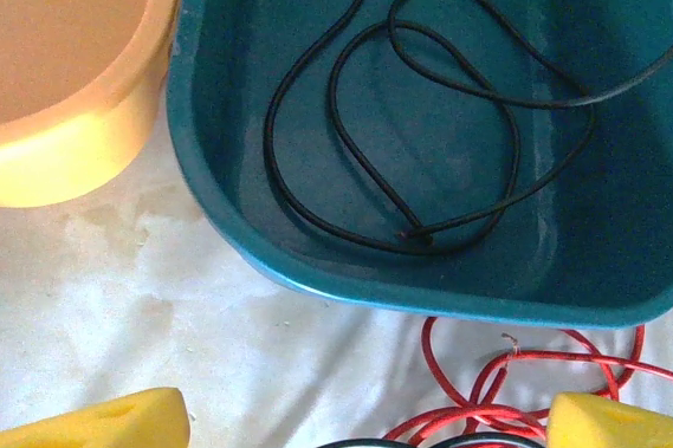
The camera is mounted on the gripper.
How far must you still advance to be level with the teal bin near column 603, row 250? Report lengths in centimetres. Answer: about 9.1 centimeters
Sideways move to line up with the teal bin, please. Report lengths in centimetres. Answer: right 9.1 centimeters
